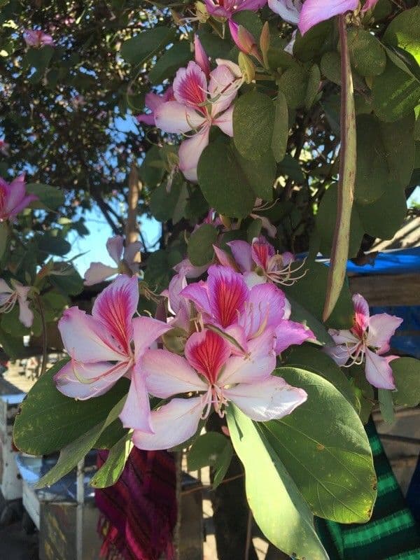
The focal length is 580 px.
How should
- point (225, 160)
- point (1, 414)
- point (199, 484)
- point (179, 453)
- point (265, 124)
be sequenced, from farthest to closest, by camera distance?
point (1, 414) > point (199, 484) > point (179, 453) > point (225, 160) > point (265, 124)

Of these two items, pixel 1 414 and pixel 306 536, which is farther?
pixel 1 414

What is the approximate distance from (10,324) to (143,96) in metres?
0.60

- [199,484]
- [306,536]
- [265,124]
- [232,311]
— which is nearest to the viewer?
[306,536]

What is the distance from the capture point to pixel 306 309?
693 millimetres

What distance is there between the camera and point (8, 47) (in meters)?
1.59

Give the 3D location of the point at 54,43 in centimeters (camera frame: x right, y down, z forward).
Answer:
(-55, -84, 209)

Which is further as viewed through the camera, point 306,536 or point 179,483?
point 179,483

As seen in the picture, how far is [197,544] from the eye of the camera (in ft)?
8.34

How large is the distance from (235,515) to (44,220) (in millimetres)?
1746

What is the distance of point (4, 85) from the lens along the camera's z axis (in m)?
2.63

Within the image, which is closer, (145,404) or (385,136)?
(145,404)

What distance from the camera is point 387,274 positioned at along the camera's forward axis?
1444 millimetres

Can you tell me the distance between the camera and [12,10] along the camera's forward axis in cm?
152

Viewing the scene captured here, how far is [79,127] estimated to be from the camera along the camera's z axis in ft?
9.97

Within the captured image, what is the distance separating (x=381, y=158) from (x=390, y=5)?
0.15 metres

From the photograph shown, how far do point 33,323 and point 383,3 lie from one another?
1.00 meters

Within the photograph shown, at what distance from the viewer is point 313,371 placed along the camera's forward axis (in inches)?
22.5

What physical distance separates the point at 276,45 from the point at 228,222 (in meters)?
0.25

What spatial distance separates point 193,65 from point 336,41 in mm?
197

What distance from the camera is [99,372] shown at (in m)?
0.50

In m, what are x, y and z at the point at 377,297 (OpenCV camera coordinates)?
(0.39, 0.04, 1.34)

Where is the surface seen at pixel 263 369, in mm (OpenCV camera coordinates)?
(41, 68, 442)
